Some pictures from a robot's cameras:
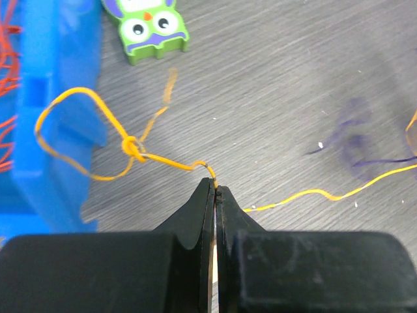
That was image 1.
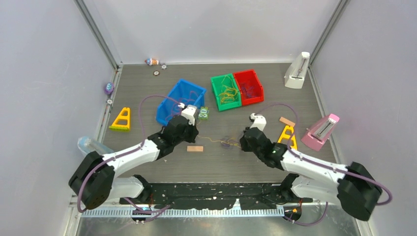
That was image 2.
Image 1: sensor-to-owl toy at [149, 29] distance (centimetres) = 21
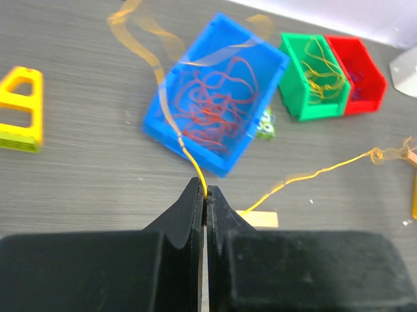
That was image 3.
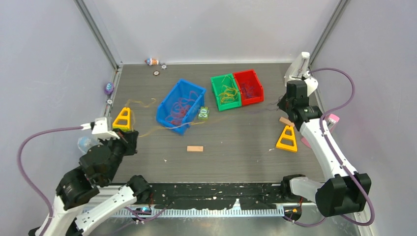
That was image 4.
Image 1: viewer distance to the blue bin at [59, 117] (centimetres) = 12
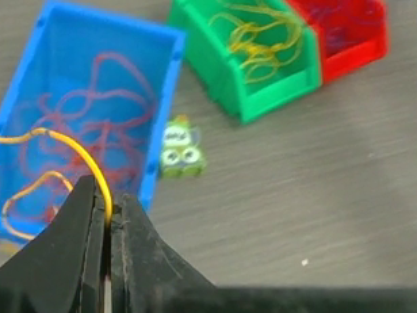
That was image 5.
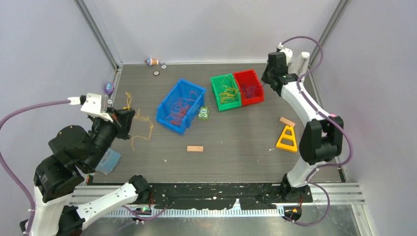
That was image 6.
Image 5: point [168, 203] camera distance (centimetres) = 62
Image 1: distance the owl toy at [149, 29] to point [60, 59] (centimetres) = 11
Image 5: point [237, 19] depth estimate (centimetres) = 74
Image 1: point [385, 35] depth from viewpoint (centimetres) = 26
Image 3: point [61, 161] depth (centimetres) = 41
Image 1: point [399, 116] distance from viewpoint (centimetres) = 26
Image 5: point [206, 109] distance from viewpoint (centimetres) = 70
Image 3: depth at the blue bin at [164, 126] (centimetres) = 43
